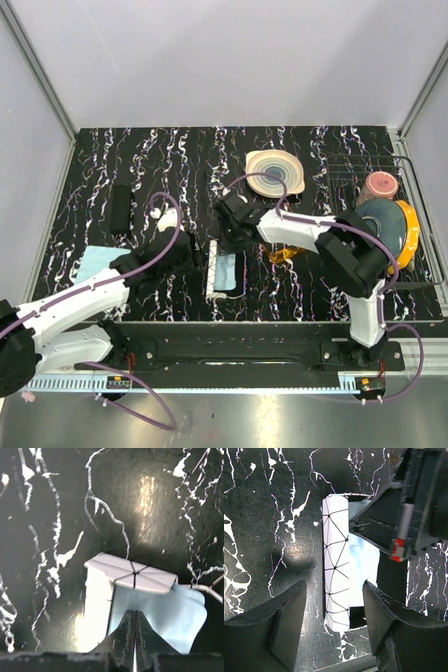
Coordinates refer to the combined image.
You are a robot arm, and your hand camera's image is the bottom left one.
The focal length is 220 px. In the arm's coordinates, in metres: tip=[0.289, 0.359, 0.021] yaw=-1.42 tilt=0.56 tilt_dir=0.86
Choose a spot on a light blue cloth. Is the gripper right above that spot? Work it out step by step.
Light blue cloth: pixel (165, 617)
Where the gripper would land: (140, 607)
Gap right in the image ≈ 0.022 m
Gap up in the image ≈ 0.002 m
Image right, in the arm's axes = (cos(yaw), sin(yaw)) = (cos(-1.42), sin(-1.42)) = (0.150, -0.989)
Image up, in the arm's axes = (-sin(yaw), cos(yaw)) = (0.989, 0.150)
Move = gap right · image right + gap up · image up = 0.022 · (0.150, -0.989) + 0.002 · (0.989, 0.150) = (0.005, -0.021) m
Goal = tip + move = (0.289, 0.359) + (0.005, -0.021) = (0.294, 0.338) m
Distance to move = √(0.005² + (-0.021)²) = 0.022 m
Lined up (within 0.02 m)? 0.022 ≥ 0.02, so no
